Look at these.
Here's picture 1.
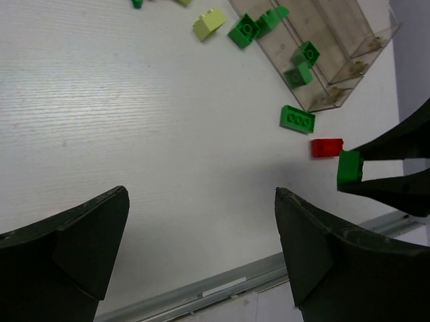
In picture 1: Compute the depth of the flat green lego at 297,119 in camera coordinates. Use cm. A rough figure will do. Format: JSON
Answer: {"estimate_cm": 43}
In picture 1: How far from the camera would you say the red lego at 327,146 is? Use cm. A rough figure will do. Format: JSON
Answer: {"estimate_cm": 44}
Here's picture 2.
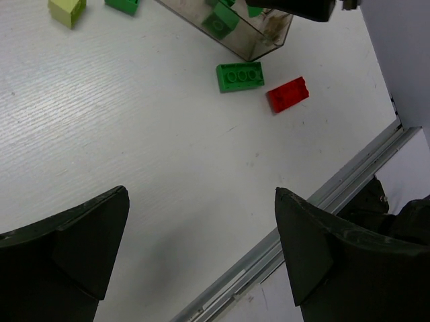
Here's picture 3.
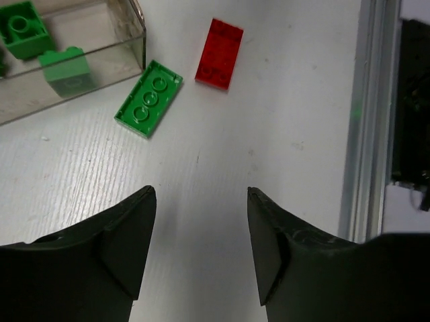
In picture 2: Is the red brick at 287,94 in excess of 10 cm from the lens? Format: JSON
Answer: {"estimate": true}
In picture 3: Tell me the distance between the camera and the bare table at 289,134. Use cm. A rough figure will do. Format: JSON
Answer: {"estimate_cm": 27}
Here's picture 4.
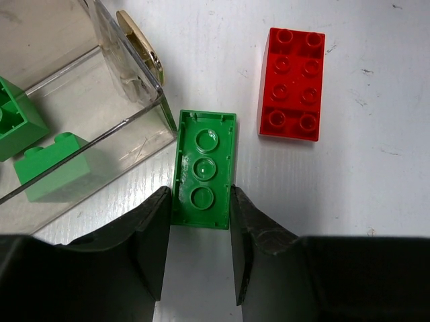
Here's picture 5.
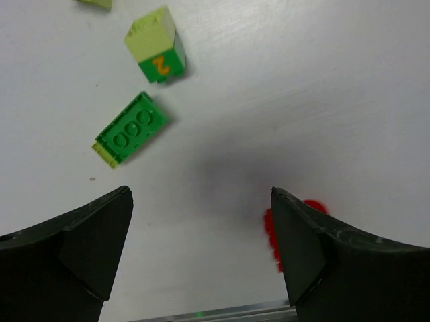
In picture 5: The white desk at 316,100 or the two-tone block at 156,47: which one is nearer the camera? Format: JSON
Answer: {"estimate": "two-tone block"}
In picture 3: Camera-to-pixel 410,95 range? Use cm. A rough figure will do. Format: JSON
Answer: {"estimate_cm": 30}
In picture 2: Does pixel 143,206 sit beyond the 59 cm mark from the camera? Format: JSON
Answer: {"estimate": false}
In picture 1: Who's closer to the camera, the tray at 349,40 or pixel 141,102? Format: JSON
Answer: {"estimate": "pixel 141,102"}
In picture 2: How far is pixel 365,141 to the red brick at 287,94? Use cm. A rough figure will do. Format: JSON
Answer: {"estimate_cm": 21}
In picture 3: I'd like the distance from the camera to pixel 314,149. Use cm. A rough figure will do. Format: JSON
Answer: {"estimate_cm": 27}
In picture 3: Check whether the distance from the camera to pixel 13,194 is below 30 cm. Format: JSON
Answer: {"estimate": true}
